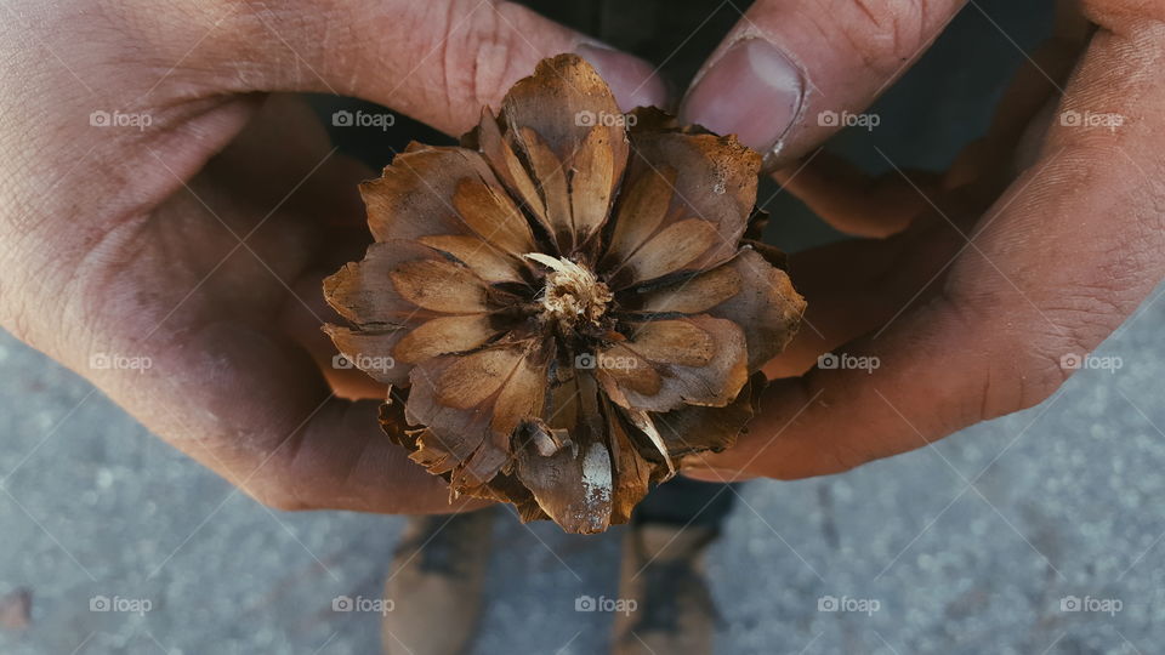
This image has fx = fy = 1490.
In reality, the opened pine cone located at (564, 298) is 0.06 m wide.
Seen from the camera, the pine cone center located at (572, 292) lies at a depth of 0.20 m.
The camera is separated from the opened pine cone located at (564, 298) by 0.20 m.
